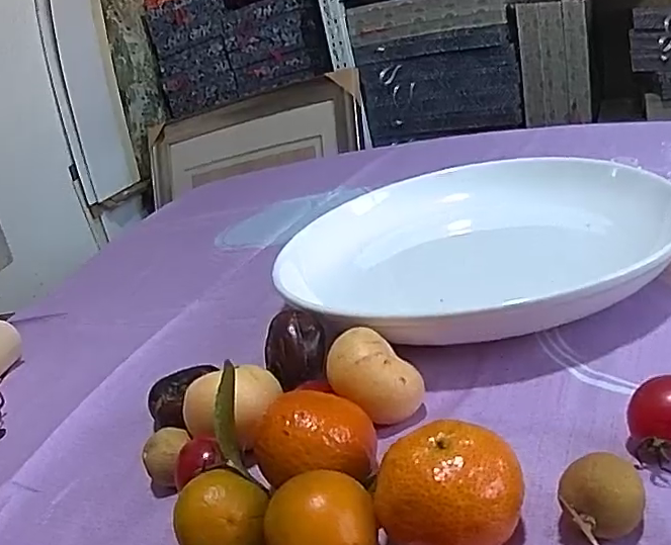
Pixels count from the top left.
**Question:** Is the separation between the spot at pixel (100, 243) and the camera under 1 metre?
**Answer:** no

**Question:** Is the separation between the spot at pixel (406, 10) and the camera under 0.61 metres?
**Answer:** no

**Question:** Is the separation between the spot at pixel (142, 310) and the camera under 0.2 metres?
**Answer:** no

